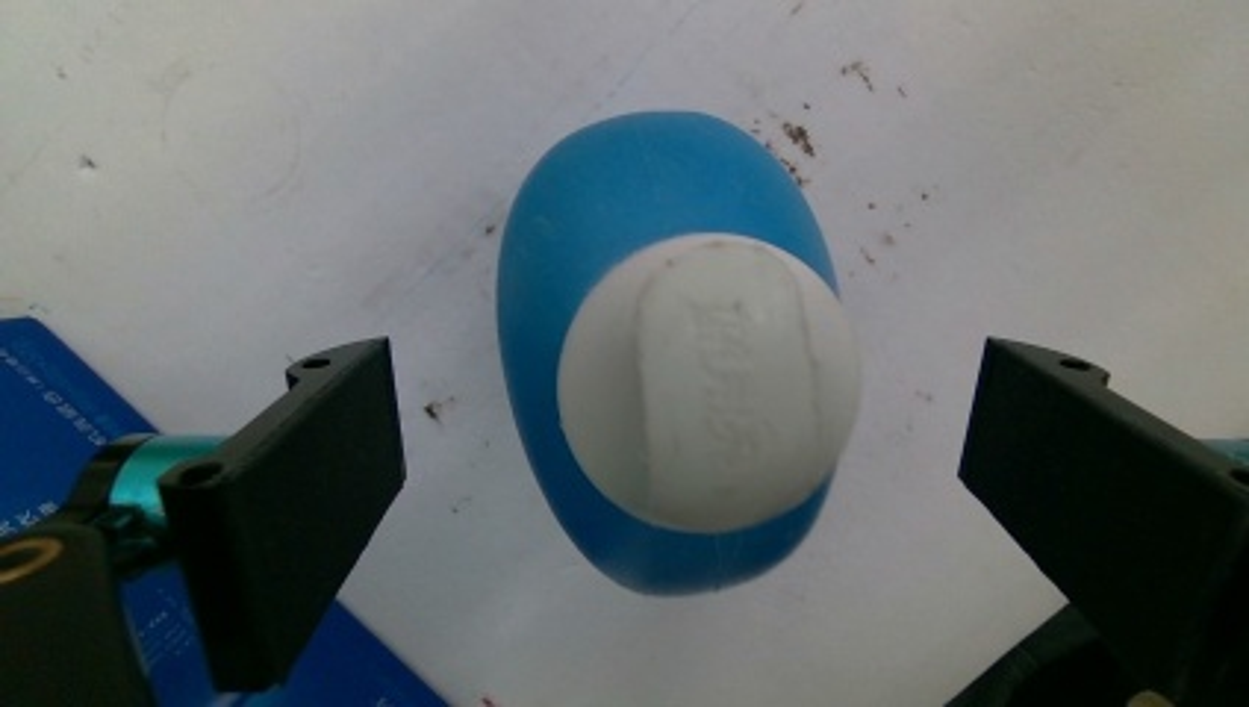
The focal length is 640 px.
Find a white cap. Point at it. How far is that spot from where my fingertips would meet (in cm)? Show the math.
Where the fingertips would meet: pixel (679, 396), depth ≈ 11.4 cm
White cap: pixel (708, 360), depth ≈ 5.9 cm
Forward = object depth − fingertip depth = 5.9 − 11.4 = -5.5 cm
Right of the fingertips ≈ -0.2 cm
Down from the fingertips ≈ -0.7 cm
Total distance = √(forward² + right² + down²) = √((-5.5)² + (-0.2)² + (-0.7)²) = 5.5 cm
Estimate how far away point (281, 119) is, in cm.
23.7
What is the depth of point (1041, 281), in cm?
26.1
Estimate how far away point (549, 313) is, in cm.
8.3
